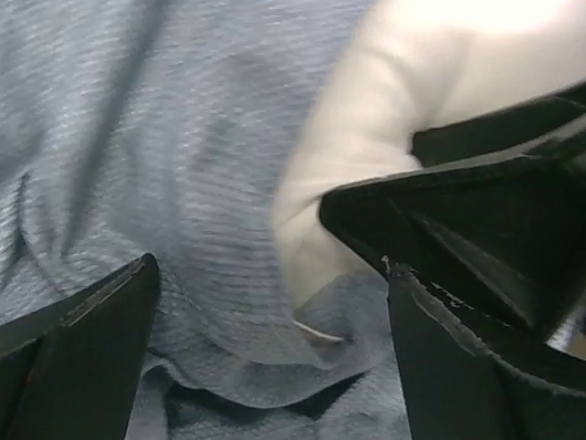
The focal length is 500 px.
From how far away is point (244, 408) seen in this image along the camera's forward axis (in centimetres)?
19.1

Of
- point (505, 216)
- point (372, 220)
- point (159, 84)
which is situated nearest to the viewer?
point (505, 216)

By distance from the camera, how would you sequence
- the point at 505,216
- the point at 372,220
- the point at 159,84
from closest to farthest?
the point at 505,216 < the point at 372,220 < the point at 159,84

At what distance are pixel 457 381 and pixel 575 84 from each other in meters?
0.134

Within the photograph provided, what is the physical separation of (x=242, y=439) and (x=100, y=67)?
0.459 feet

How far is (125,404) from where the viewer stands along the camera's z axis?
12.4 centimetres

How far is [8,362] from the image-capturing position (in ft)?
0.247

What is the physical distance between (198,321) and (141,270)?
0.138ft

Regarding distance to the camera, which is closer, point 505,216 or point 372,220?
point 505,216

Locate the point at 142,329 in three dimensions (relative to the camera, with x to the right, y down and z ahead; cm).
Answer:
(-4.1, 3.0, 13.7)

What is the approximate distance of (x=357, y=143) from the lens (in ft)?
0.548

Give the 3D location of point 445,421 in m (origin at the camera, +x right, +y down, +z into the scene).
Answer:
(0.029, 0.039, 0.096)

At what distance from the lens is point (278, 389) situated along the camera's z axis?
17.8 centimetres

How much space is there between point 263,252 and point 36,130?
0.091 metres

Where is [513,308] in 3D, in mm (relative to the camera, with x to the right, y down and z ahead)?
(58, 23, 131)

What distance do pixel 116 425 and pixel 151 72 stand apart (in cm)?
11.9

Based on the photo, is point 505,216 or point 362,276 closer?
point 505,216

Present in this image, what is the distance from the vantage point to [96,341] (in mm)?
106

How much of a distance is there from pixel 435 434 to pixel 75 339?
0.075 metres

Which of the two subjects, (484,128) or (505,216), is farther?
(484,128)

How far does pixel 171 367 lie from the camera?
175 mm

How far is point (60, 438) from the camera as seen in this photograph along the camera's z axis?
91mm

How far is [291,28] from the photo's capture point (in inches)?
6.77
